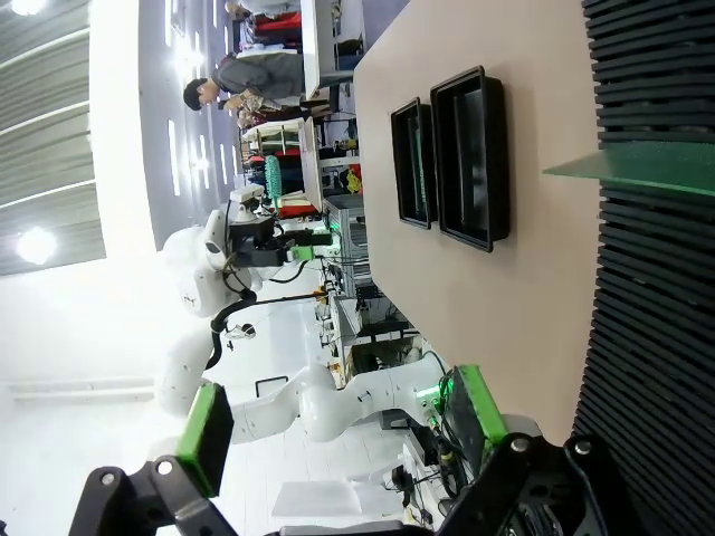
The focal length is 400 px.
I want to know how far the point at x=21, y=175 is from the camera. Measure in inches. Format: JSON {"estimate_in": 124.9}
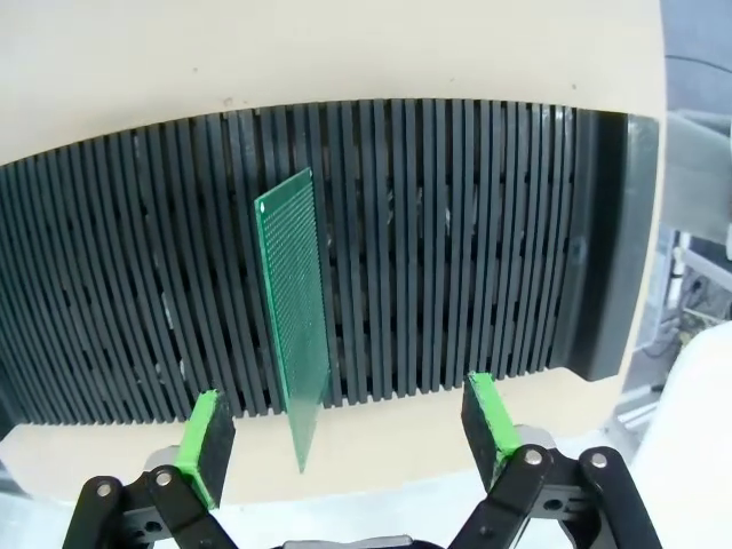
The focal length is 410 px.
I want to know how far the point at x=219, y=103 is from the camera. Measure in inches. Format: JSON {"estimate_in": 7.6}
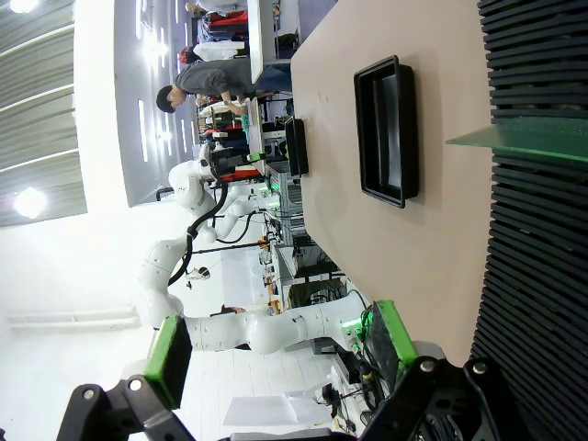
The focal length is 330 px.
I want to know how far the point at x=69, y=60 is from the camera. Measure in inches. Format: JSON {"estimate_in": 122.3}
